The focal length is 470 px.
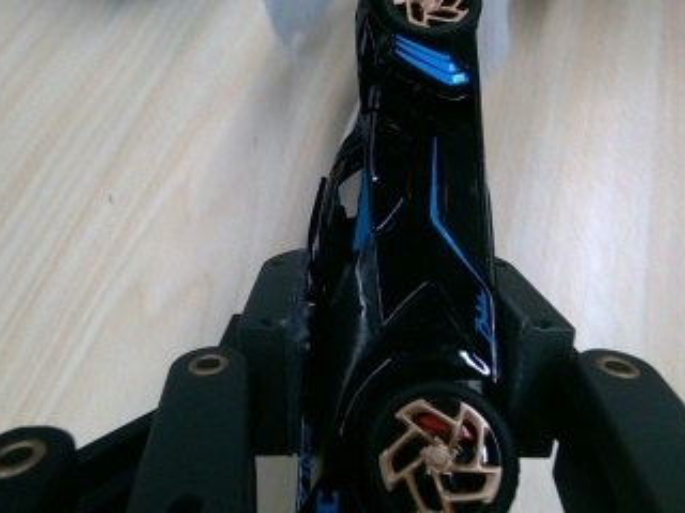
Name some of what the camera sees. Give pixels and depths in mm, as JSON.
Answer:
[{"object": "black toy car", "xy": [418, 214], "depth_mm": 80}]

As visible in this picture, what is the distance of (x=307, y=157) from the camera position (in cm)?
16.4

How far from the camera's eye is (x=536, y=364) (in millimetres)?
73

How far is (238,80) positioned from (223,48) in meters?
0.019

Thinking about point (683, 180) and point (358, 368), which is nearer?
point (358, 368)

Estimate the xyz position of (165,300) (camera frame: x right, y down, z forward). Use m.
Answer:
(-0.056, 0.014, 0.147)

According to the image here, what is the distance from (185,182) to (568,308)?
0.132m

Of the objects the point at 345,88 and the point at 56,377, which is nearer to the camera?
the point at 56,377

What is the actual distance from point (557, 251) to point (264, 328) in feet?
0.347

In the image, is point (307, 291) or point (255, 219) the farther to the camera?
point (255, 219)

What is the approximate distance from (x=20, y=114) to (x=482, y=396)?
204 mm

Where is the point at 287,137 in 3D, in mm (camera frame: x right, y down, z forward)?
(-20, -43, 169)

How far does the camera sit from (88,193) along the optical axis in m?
0.166

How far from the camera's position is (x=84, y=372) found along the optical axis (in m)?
0.140

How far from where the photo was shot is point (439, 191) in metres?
0.081

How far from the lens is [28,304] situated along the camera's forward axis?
15.1 cm

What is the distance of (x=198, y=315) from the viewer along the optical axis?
145mm

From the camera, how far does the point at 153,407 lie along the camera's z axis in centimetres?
13.4
